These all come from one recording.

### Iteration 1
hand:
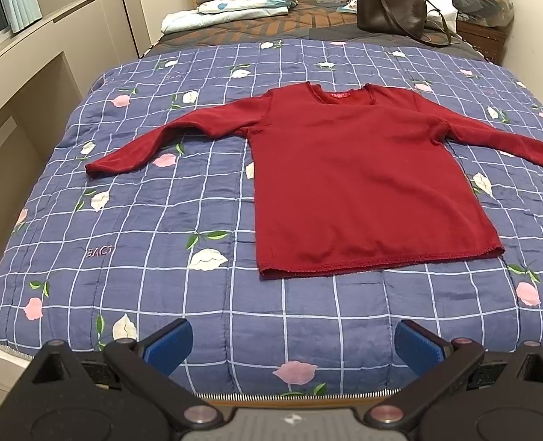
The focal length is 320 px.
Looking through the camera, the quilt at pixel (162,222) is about 52.0 cm away.
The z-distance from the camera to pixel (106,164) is 62.9 cm.
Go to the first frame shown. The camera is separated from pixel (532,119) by 66.1 cm.
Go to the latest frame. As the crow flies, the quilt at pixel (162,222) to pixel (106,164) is 24.8 cm.

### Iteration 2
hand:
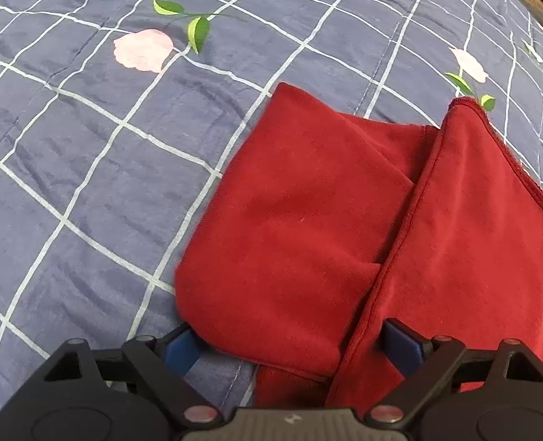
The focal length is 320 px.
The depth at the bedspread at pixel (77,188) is 15.9 cm.
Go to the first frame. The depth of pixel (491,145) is 58.7 cm.
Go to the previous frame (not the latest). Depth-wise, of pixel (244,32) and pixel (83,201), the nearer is pixel (83,201).
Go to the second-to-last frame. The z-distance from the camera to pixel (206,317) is 41.0 cm.
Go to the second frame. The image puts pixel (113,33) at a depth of 19.4 cm.
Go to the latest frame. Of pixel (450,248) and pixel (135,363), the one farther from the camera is pixel (450,248).
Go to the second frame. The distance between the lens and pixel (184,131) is 18.1 cm.
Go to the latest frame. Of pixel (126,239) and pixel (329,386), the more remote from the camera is pixel (126,239).
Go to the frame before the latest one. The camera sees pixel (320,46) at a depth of 93.0 cm.
